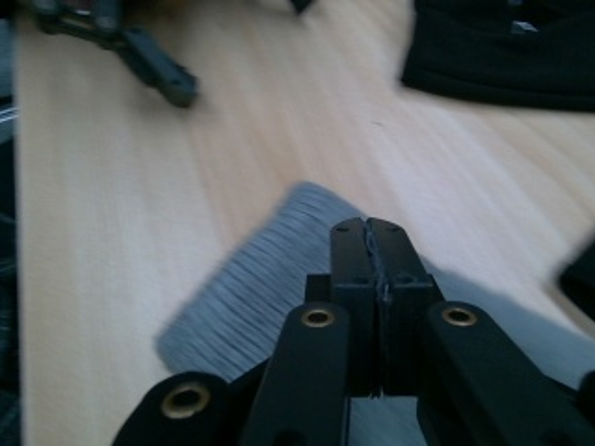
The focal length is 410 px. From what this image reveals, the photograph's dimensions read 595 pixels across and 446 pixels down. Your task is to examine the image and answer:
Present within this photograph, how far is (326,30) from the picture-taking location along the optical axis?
9.41 inches

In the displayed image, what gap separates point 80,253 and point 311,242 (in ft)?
0.326

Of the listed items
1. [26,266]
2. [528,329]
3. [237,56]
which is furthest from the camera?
[237,56]

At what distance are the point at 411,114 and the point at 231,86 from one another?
0.323 ft

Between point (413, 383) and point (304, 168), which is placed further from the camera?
point (304, 168)

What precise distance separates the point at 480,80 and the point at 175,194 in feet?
0.503

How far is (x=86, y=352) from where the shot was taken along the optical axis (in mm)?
158

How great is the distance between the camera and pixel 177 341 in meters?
0.153

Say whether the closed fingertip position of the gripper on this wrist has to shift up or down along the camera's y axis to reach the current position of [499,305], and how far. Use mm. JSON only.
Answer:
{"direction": "down", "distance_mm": 24}

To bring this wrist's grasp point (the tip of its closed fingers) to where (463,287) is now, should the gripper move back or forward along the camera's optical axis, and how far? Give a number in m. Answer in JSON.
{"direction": "forward", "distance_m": 0.038}

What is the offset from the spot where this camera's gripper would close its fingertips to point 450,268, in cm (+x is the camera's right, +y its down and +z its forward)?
(4.2, 1.1, 4.3)

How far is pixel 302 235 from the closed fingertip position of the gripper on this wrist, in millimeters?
60

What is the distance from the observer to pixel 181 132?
21.0 centimetres

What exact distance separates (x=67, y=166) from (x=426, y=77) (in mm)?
182

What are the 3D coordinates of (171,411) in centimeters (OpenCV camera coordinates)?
(-1.7, 2.5, 5.5)

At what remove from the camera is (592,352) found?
130mm

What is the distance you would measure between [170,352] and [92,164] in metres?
0.108

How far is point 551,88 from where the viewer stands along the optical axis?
0.593 ft

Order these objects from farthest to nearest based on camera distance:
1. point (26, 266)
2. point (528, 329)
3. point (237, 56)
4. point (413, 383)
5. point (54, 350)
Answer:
point (237, 56) > point (26, 266) > point (54, 350) > point (528, 329) > point (413, 383)

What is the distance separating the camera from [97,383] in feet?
0.496

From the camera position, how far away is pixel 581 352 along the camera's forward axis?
128mm

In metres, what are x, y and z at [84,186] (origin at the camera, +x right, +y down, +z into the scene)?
(-0.100, -0.017, 0.199)

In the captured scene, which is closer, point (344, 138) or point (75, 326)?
point (75, 326)

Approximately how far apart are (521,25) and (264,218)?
0.540 feet

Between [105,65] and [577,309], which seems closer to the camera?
[577,309]

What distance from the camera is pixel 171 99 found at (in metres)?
0.209

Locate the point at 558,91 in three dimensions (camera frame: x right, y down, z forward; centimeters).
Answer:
(12.4, -6.2, 18.1)
